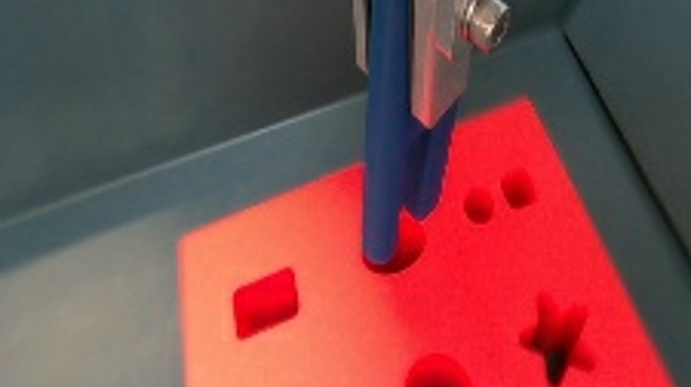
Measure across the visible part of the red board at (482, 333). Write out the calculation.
True size: about 24.0 cm
Edges: (185, 333), (646, 333)
Size in pixels = 646 - 185 = 461 px
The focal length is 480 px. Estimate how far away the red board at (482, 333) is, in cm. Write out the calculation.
Depth = focal length * true size / size in pixels = 480 * 24.0 / 461 = 25.0 cm
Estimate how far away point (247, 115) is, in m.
0.373
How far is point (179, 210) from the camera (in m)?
0.353
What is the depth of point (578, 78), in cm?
38.2
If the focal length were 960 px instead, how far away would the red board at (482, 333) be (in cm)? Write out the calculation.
Depth = focal length * true size / size in pixels = 960 * 24.0 / 461 = 50.0 cm
